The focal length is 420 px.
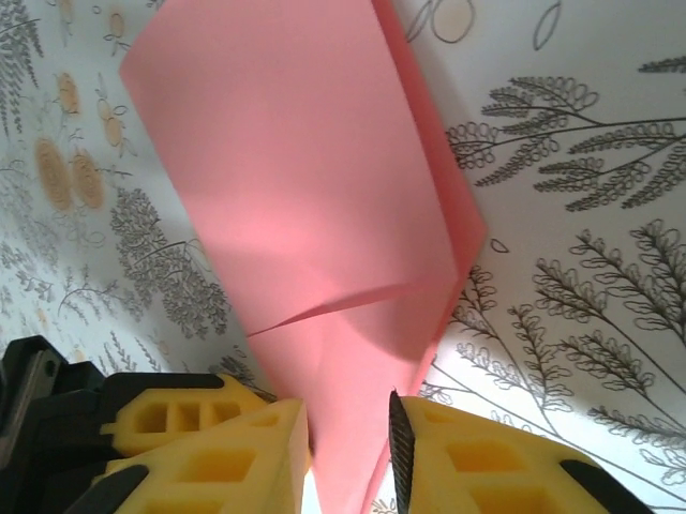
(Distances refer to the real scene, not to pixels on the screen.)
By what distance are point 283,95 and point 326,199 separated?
3.1 cm

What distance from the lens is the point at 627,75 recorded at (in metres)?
0.071

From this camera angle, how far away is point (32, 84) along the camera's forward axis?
0.691 ft

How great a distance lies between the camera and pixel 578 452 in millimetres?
65

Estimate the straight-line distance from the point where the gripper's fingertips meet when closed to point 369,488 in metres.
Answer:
0.064

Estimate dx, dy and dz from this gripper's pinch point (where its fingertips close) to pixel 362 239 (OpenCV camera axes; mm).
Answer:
(3, -40, 20)

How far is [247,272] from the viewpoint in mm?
147

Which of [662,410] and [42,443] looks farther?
[42,443]

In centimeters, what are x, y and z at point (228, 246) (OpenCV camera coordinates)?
(-4.2, -0.3, 14.9)

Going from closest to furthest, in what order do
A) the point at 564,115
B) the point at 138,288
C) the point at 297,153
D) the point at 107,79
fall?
the point at 564,115, the point at 297,153, the point at 107,79, the point at 138,288

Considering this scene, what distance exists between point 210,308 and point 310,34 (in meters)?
0.111

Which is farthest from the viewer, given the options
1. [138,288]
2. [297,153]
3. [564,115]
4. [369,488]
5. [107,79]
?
[138,288]

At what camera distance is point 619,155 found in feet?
0.247

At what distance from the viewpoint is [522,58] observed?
0.080 meters

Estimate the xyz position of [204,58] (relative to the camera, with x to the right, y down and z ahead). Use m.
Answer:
(-0.044, -0.062, 0.129)

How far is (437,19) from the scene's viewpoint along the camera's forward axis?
87 millimetres

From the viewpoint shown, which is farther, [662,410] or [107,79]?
[107,79]

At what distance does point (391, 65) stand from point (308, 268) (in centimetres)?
6.2

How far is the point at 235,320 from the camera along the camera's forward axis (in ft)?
0.530

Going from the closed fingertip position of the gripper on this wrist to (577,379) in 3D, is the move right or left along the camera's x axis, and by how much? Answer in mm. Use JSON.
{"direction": "right", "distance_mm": 49}

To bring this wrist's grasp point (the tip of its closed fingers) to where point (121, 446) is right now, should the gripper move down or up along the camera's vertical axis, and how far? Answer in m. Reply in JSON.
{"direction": "down", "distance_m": 0.022}

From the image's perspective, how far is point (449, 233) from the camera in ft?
0.321

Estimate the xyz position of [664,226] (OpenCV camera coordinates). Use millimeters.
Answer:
(57, -5, 74)

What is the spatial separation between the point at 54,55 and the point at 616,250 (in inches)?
9.21

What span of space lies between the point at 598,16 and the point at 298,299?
103 millimetres

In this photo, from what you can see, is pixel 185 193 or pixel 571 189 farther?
pixel 185 193

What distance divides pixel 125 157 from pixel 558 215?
16.9 cm
